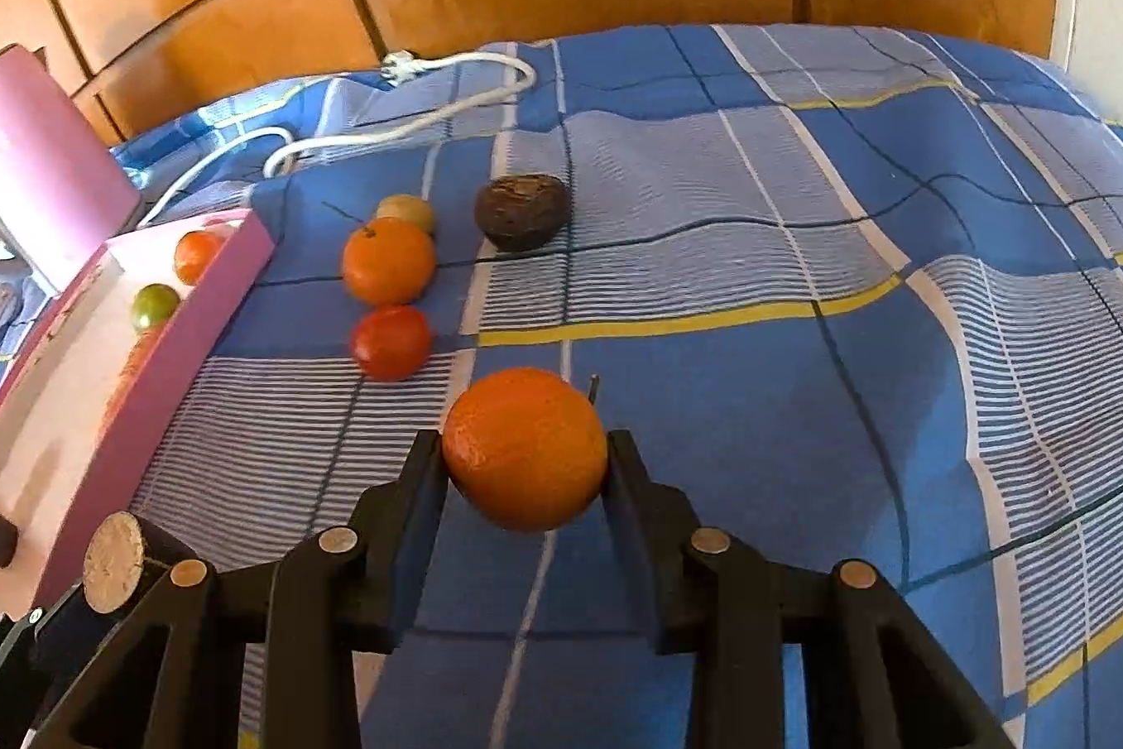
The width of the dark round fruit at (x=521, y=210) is 43 millimetres.
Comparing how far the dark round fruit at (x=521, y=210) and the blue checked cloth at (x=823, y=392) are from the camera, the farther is the dark round fruit.
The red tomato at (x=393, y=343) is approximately 31 millimetres in width.
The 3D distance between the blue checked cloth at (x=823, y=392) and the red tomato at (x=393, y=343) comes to 145 millimetres.
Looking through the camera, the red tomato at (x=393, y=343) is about 176 millimetres away.
